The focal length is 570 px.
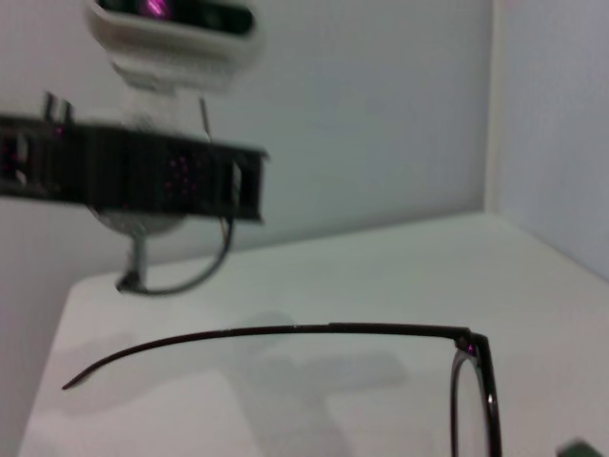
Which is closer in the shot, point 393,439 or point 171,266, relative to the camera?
point 393,439

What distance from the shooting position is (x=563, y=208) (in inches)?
26.34

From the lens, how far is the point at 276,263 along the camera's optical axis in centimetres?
72.7

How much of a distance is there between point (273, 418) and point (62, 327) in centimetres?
27.8

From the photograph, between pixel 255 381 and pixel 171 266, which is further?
pixel 171 266

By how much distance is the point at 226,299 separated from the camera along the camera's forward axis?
2.138 ft

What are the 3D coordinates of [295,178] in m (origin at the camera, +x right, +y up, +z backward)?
(-0.021, 0.070, -0.776)

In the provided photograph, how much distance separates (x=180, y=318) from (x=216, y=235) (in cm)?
17.0

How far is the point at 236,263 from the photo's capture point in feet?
2.400

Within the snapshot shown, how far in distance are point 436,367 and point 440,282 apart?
159 millimetres

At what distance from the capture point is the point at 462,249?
2.421 ft

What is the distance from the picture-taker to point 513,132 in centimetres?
73.8

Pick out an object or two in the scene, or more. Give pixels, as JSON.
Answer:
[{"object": "glasses", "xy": [286, 329]}]

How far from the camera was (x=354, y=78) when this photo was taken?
2.448ft

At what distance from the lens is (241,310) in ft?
2.064

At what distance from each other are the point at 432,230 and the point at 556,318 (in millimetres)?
240

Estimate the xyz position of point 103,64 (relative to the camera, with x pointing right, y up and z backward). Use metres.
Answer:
(-0.241, 0.192, -0.673)
